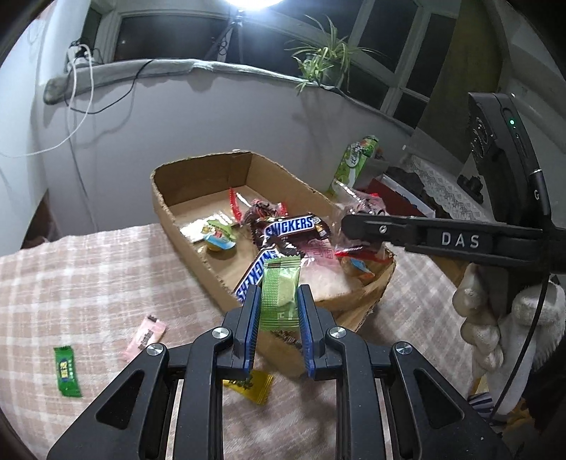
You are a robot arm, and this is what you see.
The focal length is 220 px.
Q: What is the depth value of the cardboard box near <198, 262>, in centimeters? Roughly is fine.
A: 16
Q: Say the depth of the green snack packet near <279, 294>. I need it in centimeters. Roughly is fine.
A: 13
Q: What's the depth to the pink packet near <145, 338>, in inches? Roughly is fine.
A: 6
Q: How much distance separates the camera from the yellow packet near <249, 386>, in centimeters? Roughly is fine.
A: 14
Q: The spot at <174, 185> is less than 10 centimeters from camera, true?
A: No
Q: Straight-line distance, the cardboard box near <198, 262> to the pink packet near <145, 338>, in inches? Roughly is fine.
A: 3
